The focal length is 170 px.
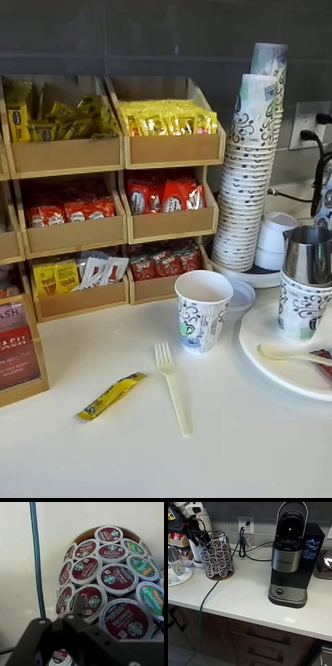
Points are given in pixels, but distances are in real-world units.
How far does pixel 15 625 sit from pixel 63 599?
39.3cm

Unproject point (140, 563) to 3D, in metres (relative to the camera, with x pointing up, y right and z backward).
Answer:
(0.029, 0.084, -0.236)

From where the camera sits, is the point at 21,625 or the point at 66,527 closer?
the point at 66,527

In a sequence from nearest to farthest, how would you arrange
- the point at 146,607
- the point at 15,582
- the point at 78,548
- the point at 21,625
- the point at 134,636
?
the point at 134,636 < the point at 146,607 < the point at 78,548 < the point at 15,582 < the point at 21,625

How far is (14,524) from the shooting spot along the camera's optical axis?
345mm

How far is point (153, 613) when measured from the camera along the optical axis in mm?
167

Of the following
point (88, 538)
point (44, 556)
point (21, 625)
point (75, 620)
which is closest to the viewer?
point (75, 620)

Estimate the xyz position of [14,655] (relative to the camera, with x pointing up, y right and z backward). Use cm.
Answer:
(-3.5, -3.4, -8.5)

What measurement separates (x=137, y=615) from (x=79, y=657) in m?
0.081

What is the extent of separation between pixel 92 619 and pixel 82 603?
3.7 cm

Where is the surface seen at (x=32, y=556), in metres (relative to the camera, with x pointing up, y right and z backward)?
(0.063, -0.113, -0.391)

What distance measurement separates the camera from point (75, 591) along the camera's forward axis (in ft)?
0.678

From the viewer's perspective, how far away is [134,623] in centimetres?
15.5

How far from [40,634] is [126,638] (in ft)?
0.266

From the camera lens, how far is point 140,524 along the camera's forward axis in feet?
1.096

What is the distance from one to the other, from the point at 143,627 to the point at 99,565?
10.6 cm

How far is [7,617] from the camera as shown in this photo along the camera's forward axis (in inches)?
20.87

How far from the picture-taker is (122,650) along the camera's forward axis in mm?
77

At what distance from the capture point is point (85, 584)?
8.80 inches

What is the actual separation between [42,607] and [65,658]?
0.433 ft

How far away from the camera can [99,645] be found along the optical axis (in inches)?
3.27

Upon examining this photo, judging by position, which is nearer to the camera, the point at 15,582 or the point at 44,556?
the point at 44,556

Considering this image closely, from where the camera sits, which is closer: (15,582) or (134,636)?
(134,636)
